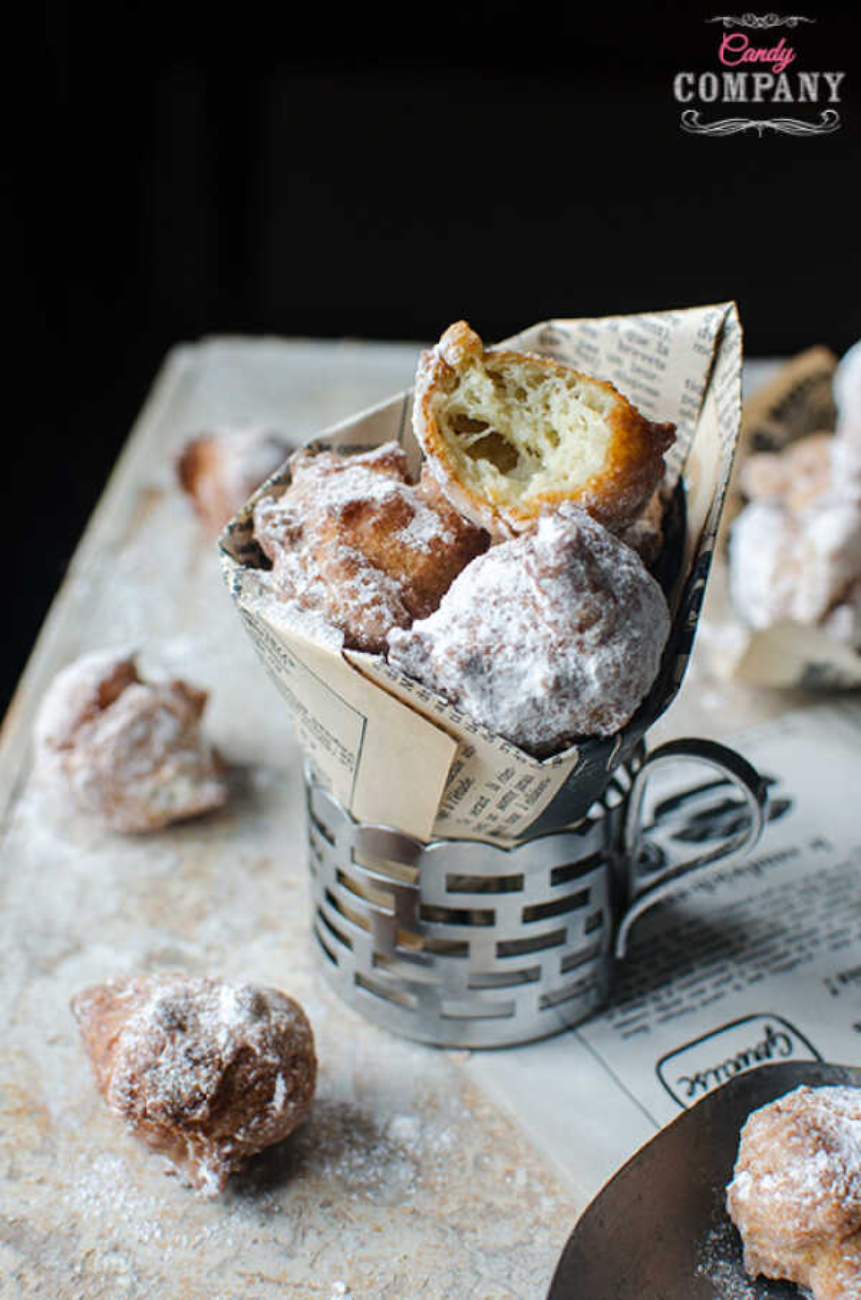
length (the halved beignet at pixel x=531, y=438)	6cm
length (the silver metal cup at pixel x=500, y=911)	11cm
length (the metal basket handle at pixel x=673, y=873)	5cm
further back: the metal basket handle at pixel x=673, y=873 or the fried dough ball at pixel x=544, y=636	the metal basket handle
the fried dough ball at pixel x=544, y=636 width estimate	5cm
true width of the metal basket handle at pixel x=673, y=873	3cm
